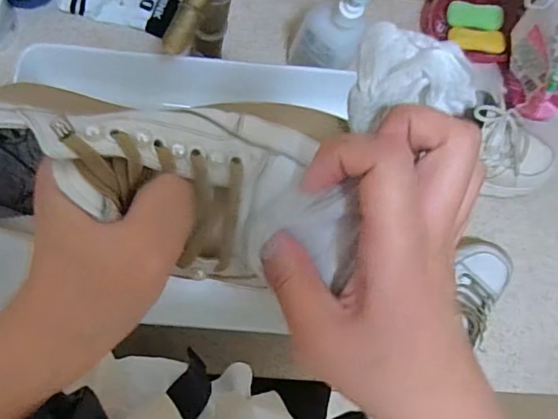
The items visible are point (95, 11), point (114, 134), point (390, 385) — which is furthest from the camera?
point (95, 11)

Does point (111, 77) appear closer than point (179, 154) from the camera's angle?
No

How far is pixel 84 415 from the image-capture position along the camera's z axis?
24.9 centimetres

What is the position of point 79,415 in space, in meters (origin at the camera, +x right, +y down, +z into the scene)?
(-0.106, 0.109, 0.248)

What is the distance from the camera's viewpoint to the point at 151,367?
44.9 centimetres

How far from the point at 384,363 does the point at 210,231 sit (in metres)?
0.090

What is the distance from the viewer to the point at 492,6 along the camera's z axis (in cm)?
77.9

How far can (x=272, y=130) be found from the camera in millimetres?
228

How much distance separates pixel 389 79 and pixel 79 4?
58.5 centimetres

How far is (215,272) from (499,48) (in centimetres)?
71.6

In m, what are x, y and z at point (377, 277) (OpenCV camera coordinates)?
(0.036, 0.026, 0.202)

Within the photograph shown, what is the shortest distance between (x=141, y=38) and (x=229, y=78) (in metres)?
0.176

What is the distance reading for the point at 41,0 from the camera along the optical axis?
65.4cm

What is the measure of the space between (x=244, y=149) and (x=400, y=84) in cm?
8.1

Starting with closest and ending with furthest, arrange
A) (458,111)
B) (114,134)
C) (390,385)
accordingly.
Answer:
(114,134) < (390,385) < (458,111)

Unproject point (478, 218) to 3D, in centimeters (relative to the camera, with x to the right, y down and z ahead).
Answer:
(27.7, 1.3, 76.9)

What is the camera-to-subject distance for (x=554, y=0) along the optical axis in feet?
2.132

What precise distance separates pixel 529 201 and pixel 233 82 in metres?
0.455

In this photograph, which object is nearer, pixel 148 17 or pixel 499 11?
pixel 148 17

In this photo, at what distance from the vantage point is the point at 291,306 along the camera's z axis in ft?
0.721

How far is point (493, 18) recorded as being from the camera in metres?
0.783

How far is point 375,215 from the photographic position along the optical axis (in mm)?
198

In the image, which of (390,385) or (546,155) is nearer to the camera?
(390,385)
